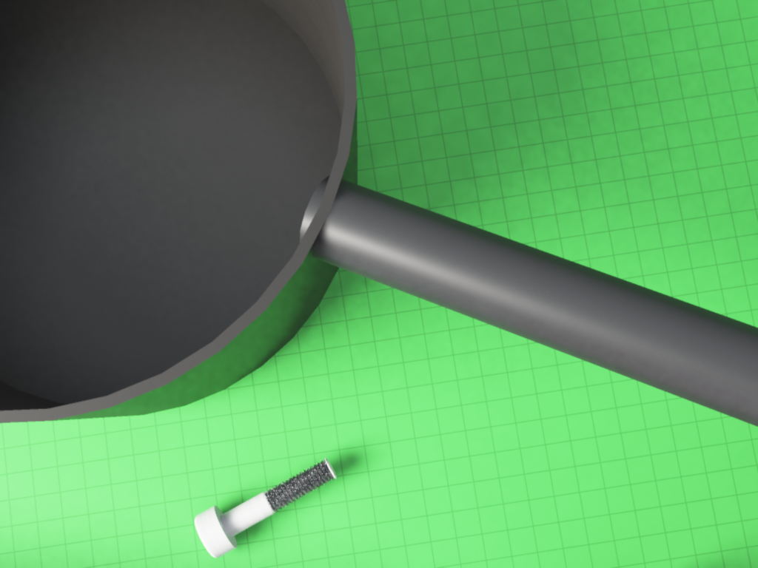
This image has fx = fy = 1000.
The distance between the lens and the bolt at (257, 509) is 32.1 cm.
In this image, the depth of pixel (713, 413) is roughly 33.5 cm.
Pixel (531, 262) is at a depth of 23.9 cm.
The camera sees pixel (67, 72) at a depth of 35.0 cm.
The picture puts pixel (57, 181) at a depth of 34.4 cm.
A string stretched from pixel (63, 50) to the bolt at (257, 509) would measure 17.2 cm.
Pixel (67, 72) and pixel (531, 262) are 19.4 cm apart.
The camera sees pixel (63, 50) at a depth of 35.1 cm.
